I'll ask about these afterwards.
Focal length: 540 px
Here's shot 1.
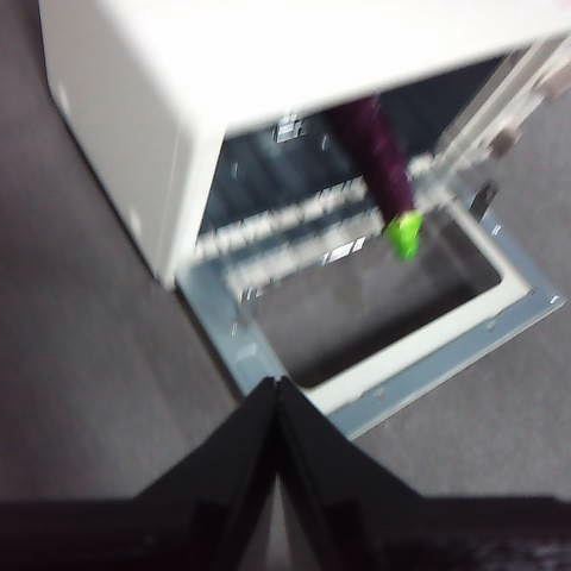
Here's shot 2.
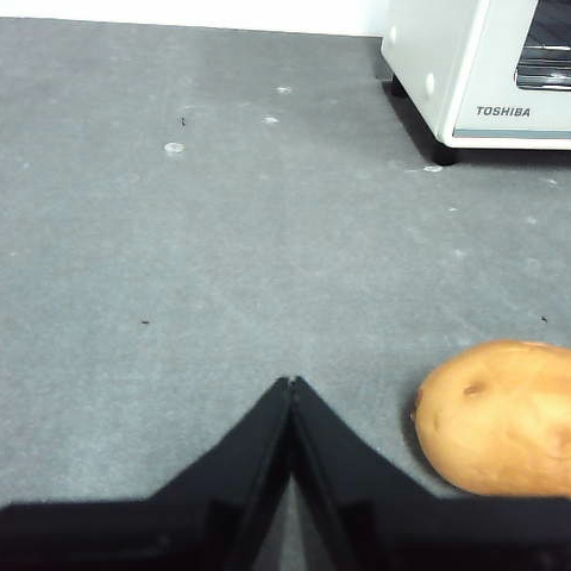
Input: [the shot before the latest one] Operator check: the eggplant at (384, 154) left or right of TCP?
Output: Right!
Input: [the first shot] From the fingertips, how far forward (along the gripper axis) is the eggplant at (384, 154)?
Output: 29.5 centimetres.
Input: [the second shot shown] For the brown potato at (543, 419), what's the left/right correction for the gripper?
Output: Maybe 8.5 centimetres to the right.
